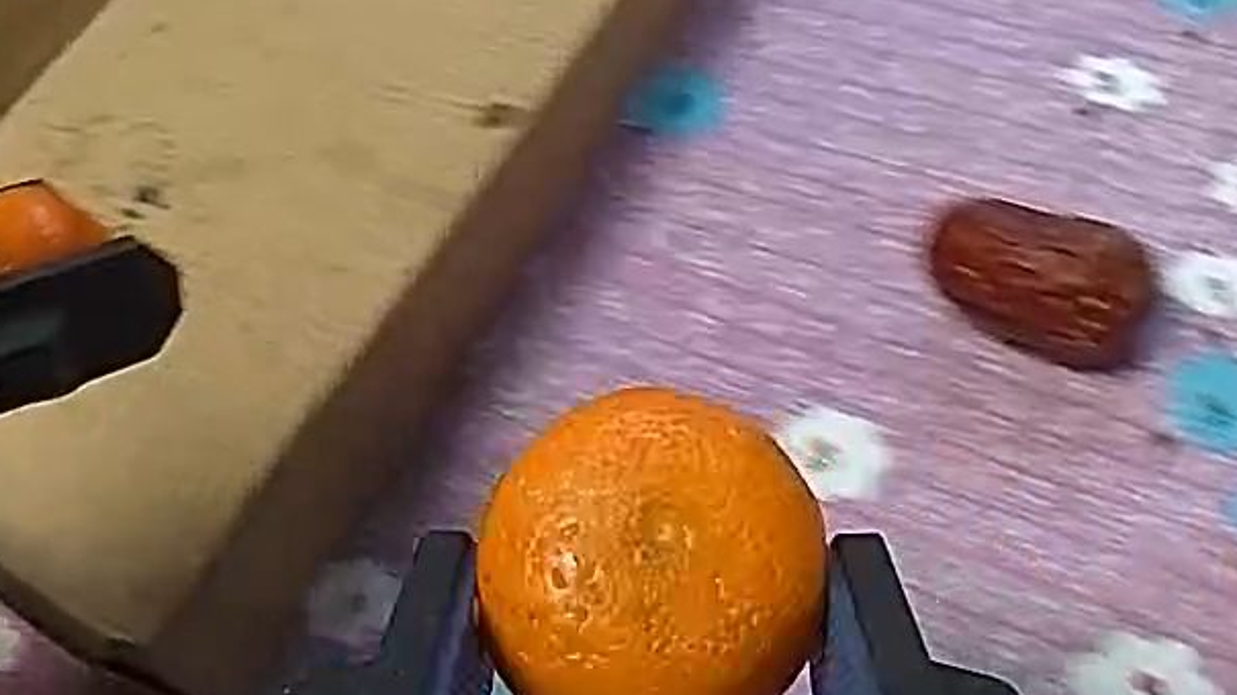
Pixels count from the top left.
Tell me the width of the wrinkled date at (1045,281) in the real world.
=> That'd be about 2.4 cm.
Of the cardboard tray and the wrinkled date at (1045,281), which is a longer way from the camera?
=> My answer is the cardboard tray.
